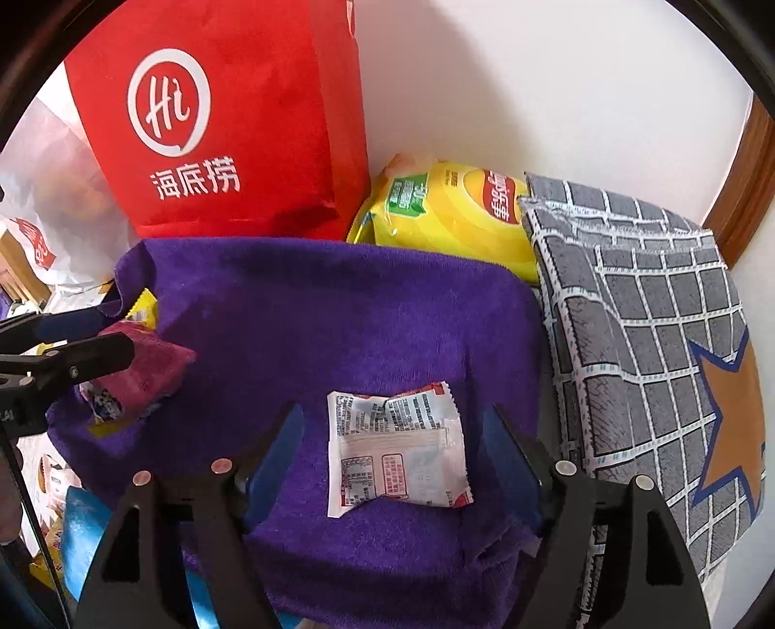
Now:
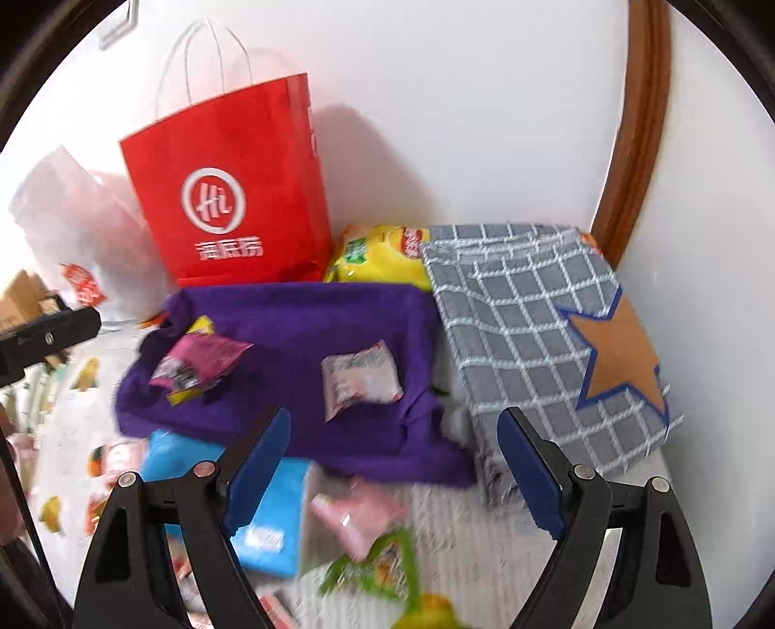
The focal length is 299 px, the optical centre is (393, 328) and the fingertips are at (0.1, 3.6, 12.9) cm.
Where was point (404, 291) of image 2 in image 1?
[489, 277]
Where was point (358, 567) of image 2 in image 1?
out of view
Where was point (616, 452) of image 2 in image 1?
[706, 560]
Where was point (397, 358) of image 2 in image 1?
[464, 408]
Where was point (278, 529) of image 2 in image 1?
out of view
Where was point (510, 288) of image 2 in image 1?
[641, 300]
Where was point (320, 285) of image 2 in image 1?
[341, 248]
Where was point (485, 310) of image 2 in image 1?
[620, 338]
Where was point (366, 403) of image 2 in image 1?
[405, 503]
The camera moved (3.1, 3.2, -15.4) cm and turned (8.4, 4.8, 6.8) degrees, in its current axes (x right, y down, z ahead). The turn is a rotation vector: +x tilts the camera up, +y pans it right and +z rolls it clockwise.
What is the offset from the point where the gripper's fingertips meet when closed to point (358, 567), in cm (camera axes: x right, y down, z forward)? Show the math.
Same point in image 1: out of view, so can't triangulate
Depth by eye: about 14.5 cm
Right of the camera: about -2.3 cm
Down from the camera: about 15.3 cm
From the fingertips = (right, down, depth) - fingertips = (-2.3, 15.3, 14.5) - (0.1, 3.6, 12.9) = (-2.4, 11.7, 1.6) cm
Would closing now pinch that exact spot? no
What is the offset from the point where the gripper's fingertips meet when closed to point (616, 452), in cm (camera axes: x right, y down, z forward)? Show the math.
Same point in image 1: (706, 560)
Lens distortion: too large to triangulate
Depth by eye: about 21.2 cm
Right of the camera: about 21.7 cm
Down from the camera: about 12.0 cm
From the fingertips = (right, down, depth) - fingertips = (21.7, 12.0, 21.2) - (0.1, 3.6, 12.9) = (21.6, 8.4, 8.3) cm
Would closing now pinch that exact spot? no
